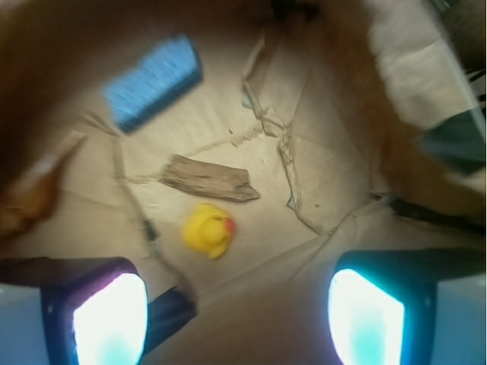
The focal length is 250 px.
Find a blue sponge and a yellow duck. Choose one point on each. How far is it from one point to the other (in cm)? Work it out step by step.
Blue sponge: at (152, 82), depth ≈ 15.9 cm
Yellow duck: at (208, 230), depth ≈ 15.3 cm
Offset across the image ≈ 10.1 cm
Depth offset = 15.9 − 15.3 = 0.6 cm
Straight-line distance = √(offset across the image² + depth offset²) = √(10.1² + 0.6²) = 10.1 cm
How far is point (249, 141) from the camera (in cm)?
17.9
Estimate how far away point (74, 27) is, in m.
0.14
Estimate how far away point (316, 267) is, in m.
0.17
